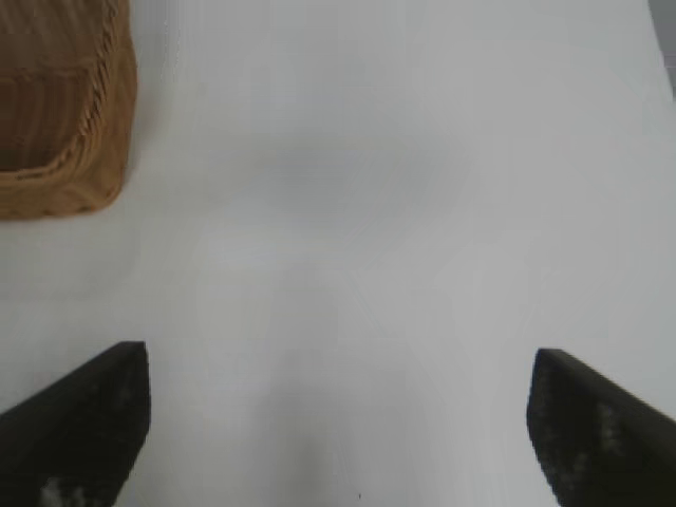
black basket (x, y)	not in frame
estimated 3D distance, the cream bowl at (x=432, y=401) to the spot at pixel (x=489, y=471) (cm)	not in frame
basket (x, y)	(x=101, y=160)
